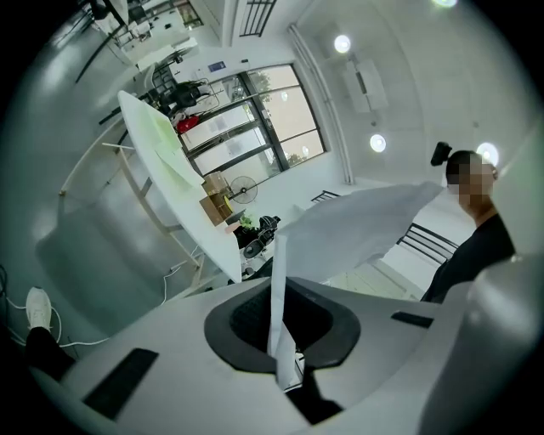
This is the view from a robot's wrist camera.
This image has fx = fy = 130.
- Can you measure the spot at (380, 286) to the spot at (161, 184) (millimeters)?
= 4401
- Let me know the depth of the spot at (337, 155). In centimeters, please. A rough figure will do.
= 427
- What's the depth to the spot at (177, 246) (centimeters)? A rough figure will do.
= 76
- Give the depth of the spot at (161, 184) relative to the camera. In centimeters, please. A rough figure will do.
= 40
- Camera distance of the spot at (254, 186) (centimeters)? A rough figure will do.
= 360
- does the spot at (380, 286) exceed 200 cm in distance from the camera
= Yes.
